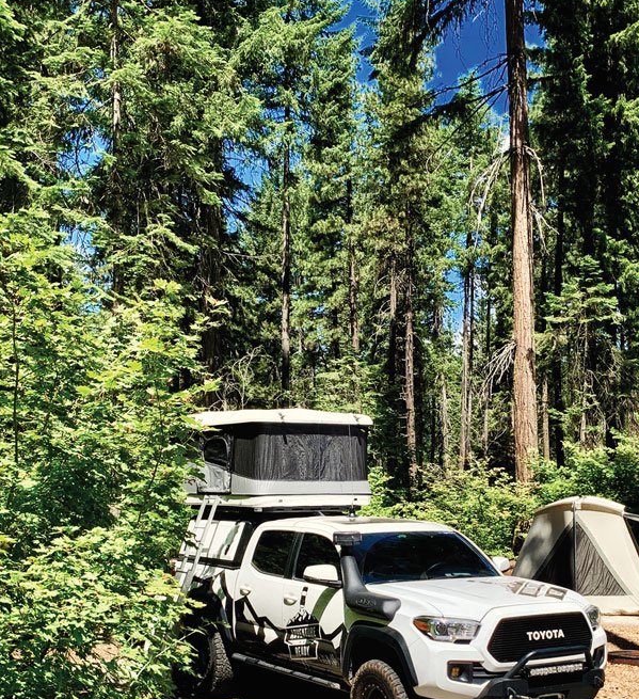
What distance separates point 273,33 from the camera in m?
17.1

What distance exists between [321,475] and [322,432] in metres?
0.52

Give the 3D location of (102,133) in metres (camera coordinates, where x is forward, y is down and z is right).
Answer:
(15.14, -3.88, -3.88)

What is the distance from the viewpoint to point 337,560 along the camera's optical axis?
306 inches

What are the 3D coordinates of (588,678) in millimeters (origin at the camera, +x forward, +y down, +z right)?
(6557, 2689, 2200)

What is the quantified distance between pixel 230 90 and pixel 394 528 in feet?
37.1

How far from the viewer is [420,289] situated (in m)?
36.2

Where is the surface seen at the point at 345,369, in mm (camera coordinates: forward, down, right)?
(33290, 826, 1068)

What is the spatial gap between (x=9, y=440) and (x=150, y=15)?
11.5 metres

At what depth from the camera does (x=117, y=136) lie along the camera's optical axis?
14.6 m

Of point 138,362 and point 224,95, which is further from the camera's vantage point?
point 224,95

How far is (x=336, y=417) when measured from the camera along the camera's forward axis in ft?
33.5

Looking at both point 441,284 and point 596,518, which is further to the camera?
point 441,284

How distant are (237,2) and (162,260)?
25.4ft

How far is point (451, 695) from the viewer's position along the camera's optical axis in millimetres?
6164

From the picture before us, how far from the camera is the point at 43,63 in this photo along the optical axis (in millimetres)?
14507

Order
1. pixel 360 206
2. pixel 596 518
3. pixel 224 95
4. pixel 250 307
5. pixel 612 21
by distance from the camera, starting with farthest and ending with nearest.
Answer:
pixel 360 206, pixel 250 307, pixel 612 21, pixel 224 95, pixel 596 518

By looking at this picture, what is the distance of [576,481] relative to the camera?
17.5m

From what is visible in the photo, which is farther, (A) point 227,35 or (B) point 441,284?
(B) point 441,284

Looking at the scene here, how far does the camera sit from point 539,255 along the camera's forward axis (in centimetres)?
1865

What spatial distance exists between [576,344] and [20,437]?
20856 mm

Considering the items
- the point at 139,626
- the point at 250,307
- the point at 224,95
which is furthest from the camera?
the point at 250,307

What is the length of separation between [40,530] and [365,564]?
3368mm
